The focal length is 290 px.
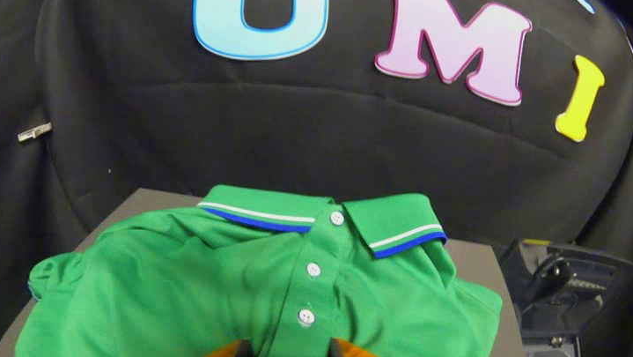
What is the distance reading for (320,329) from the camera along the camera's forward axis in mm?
125

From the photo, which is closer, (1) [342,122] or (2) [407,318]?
(2) [407,318]

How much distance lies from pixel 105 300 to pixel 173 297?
0.043 metres

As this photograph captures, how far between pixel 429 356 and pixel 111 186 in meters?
0.970

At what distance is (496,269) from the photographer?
0.224 m

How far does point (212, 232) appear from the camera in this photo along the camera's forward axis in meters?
0.180

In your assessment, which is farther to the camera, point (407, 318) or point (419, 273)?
point (419, 273)

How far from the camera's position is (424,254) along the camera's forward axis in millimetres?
171

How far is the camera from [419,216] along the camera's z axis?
18.5 centimetres

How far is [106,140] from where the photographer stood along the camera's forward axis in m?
0.677

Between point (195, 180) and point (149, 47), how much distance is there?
437 mm

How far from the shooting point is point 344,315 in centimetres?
13.9

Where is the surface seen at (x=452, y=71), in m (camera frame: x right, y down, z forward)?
(0.306, -0.289, 0.563)

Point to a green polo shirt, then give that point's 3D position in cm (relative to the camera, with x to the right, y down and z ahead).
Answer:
(212,305), at (-5.7, 7.8, 13.6)

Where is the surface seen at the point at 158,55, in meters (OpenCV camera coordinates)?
(-0.355, -0.358, 0.559)

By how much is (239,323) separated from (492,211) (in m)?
0.817

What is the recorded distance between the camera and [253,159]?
705 millimetres

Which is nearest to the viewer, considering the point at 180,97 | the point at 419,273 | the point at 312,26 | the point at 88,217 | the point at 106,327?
the point at 106,327
